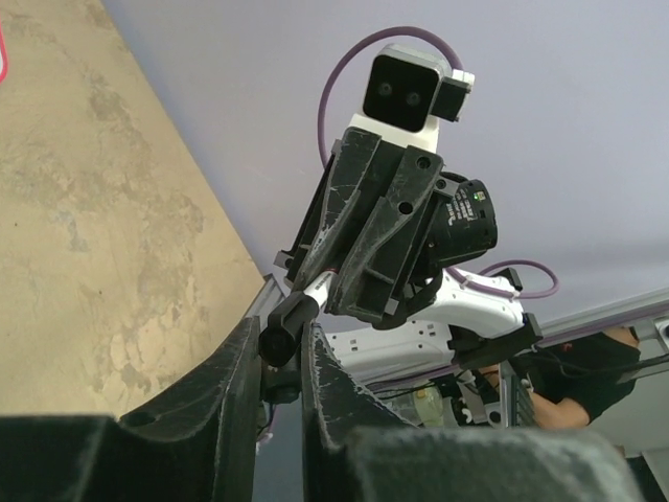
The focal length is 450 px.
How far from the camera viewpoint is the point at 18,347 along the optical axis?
0.414 m

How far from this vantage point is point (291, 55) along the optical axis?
0.748 m

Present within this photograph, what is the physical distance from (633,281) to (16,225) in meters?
0.926

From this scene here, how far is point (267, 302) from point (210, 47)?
474mm

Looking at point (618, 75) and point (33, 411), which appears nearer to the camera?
point (33, 411)

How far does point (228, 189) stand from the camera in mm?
863

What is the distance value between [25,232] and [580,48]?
77.6 cm

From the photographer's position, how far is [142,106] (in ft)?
2.451

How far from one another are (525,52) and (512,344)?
1.441ft

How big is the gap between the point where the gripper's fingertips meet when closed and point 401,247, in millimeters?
126

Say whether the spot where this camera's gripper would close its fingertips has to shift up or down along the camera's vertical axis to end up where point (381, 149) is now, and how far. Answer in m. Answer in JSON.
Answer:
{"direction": "up", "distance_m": 0.086}

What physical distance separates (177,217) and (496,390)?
0.645 m

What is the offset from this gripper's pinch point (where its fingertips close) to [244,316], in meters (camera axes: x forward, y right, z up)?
(0.646, -0.145, -0.091)

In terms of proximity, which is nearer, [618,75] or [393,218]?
[393,218]

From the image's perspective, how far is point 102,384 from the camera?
1.589 ft

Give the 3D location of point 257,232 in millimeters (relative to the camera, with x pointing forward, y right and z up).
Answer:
(891, -155, 37)

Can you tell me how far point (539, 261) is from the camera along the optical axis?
81.6 centimetres

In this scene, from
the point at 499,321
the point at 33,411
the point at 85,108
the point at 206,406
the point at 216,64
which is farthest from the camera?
the point at 216,64

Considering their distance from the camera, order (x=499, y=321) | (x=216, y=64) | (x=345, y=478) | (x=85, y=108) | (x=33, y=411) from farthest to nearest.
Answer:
1. (x=216, y=64)
2. (x=85, y=108)
3. (x=499, y=321)
4. (x=33, y=411)
5. (x=345, y=478)

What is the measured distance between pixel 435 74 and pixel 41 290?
44.4cm

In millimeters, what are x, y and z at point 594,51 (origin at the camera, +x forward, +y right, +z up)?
(674, 375, 289)

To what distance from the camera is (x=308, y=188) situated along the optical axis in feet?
2.742

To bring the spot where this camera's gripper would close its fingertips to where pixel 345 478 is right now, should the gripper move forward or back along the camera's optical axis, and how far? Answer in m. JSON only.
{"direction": "back", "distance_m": 0.109}

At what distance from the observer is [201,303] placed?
0.697 metres

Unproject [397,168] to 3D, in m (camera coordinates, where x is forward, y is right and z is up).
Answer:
(0.253, 0.035, 0.046)

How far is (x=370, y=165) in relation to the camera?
0.861ft

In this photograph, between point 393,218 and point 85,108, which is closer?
point 393,218
